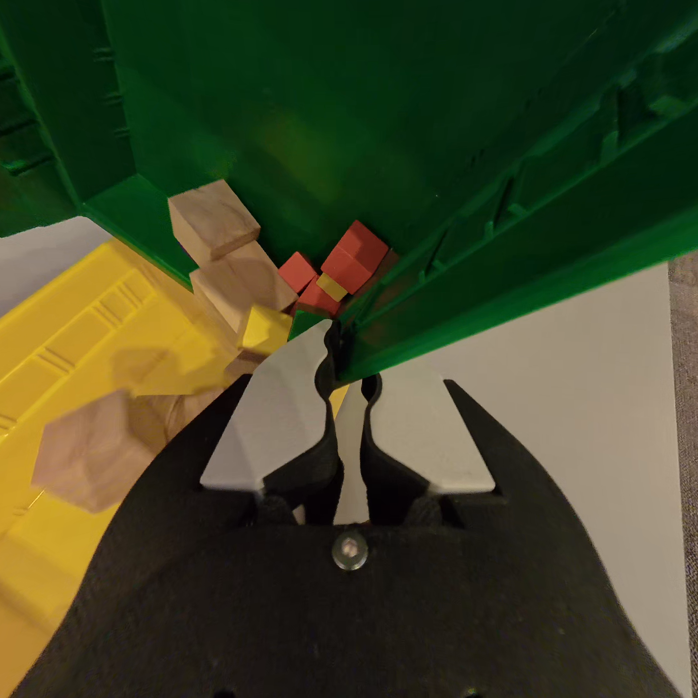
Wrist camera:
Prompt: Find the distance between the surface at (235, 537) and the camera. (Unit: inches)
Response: 2.0 inches

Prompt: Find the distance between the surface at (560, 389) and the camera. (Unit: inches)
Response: 9.9 inches

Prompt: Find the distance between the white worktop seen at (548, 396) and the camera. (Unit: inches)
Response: 9.7 inches

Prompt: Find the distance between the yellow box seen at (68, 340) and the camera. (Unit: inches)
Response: 8.4 inches

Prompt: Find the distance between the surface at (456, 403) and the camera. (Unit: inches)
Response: 3.3 inches

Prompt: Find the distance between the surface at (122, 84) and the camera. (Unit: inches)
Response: 6.4 inches

